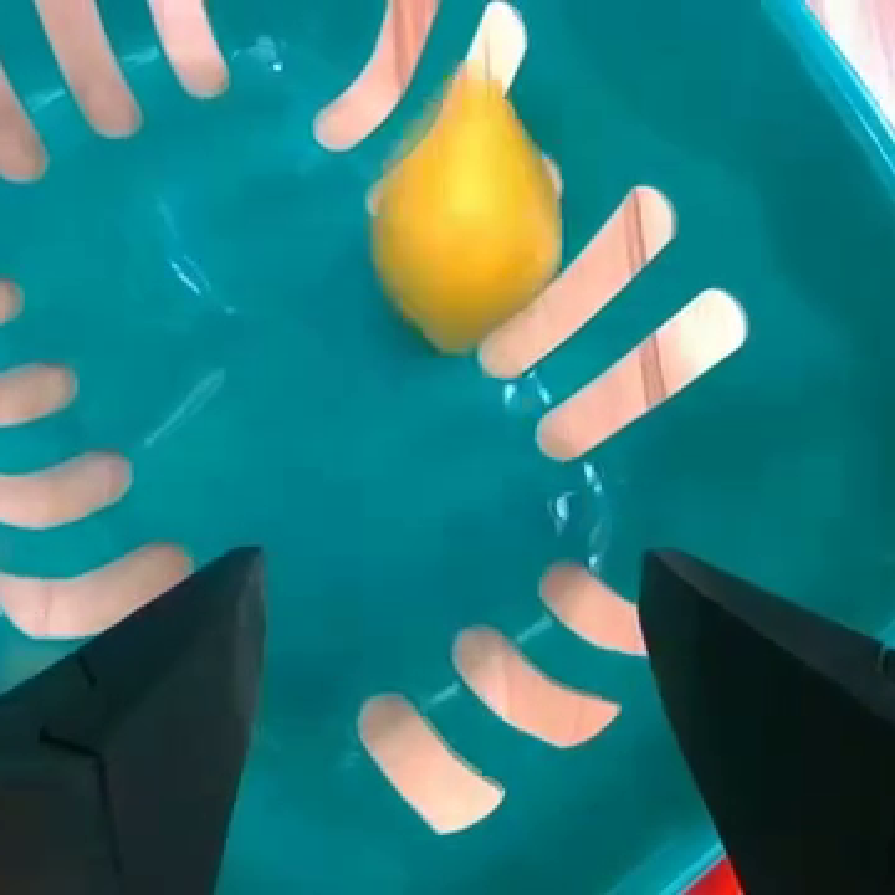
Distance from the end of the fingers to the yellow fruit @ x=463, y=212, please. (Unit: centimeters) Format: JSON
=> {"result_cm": 9.6}
